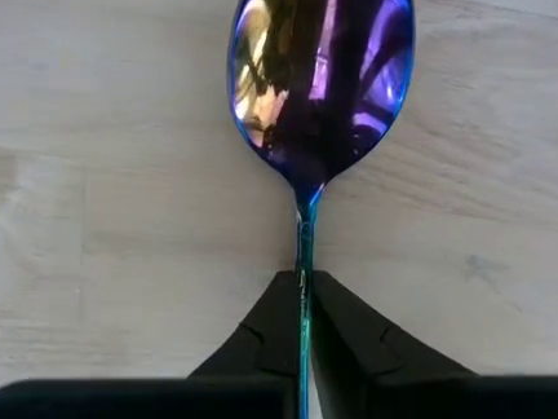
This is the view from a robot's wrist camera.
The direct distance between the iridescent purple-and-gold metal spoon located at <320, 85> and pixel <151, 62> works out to 3.7 cm.
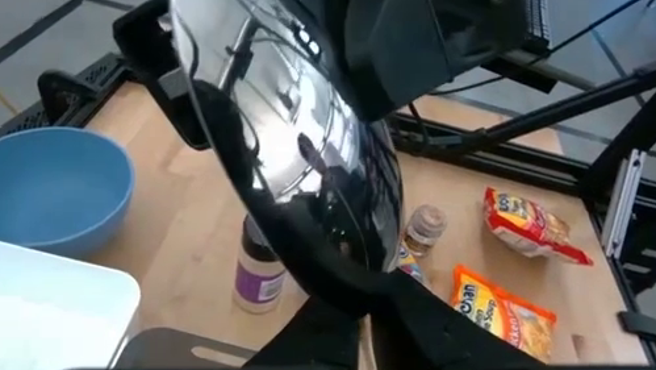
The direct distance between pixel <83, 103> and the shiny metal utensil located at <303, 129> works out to 56.6 cm.
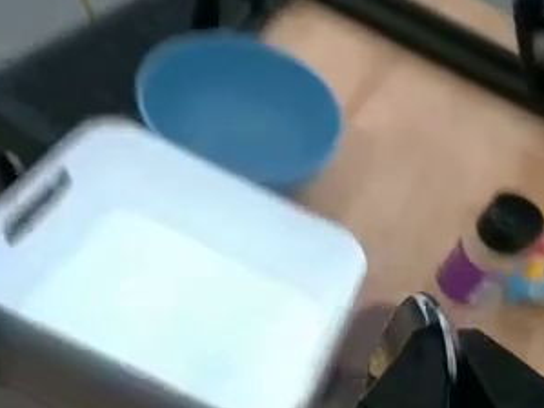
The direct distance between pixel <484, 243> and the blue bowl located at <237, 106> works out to 23.4 cm.
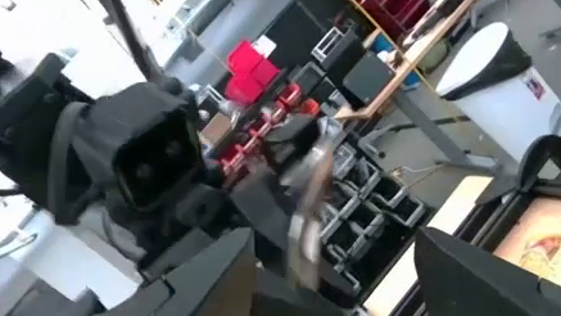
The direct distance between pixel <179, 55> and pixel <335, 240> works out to 316.4 cm.
